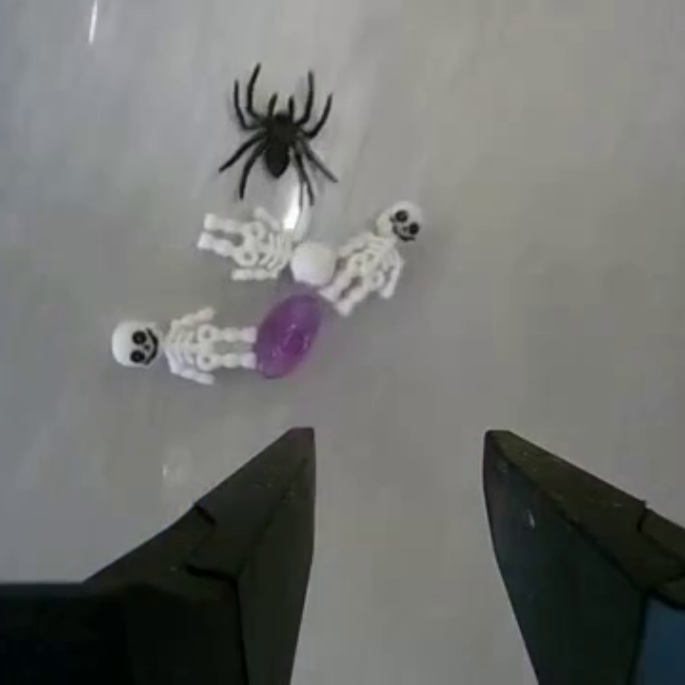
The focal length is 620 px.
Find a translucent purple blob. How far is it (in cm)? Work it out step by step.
Position in the image: (288, 337)
Edges: (265, 376), (306, 293)
Apparent size = √((306 - 265)² + (376 - 293)²) = 93 px
Actual size ≈ 2.5 cm
Depth = focal length · actual size / apparent size = 620 · 2.5 / 93 = 16.7 cm
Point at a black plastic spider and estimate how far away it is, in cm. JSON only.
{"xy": [278, 137], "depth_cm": 15.9}
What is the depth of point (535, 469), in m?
0.088
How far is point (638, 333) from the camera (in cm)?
20.3
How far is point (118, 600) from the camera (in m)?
0.035
